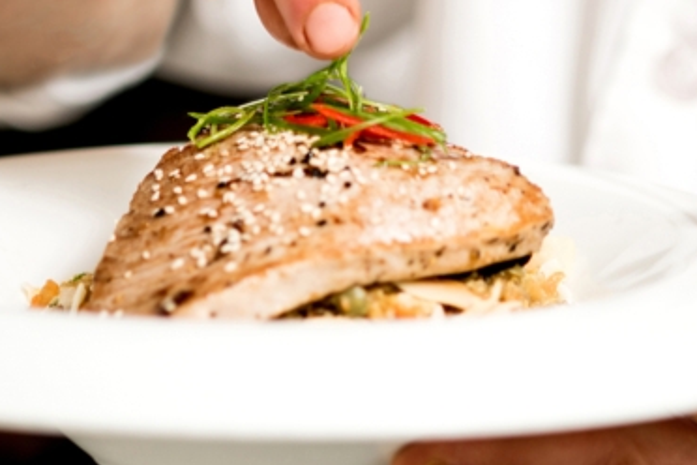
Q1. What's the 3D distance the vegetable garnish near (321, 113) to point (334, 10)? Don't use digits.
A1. Fifty-six millimetres.

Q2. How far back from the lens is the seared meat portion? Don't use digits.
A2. Four hundred forty-four millimetres.

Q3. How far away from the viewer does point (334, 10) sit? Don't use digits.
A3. Four hundred fifty-four millimetres.

